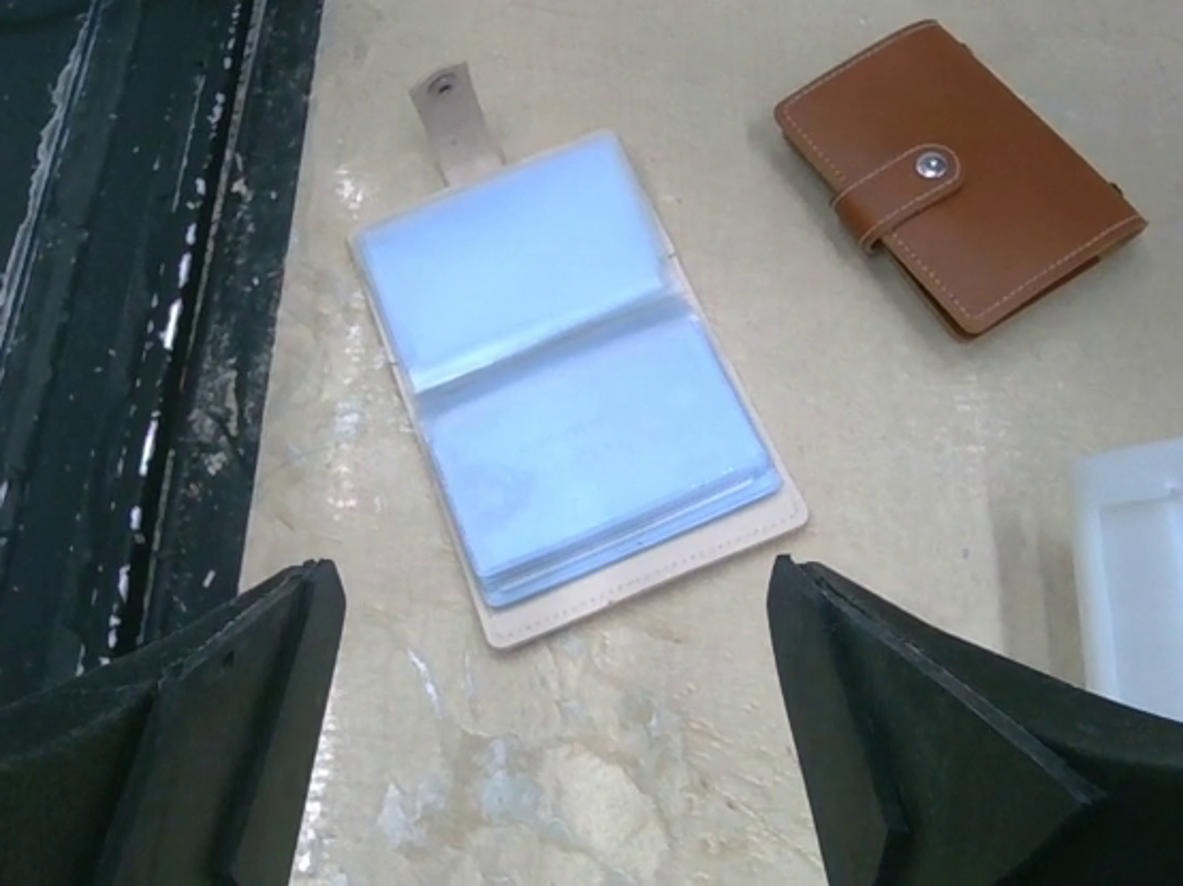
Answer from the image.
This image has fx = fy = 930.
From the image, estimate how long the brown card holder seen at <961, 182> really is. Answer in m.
Estimated 0.105 metres.
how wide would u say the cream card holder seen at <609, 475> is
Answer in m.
Probably around 0.101 metres.
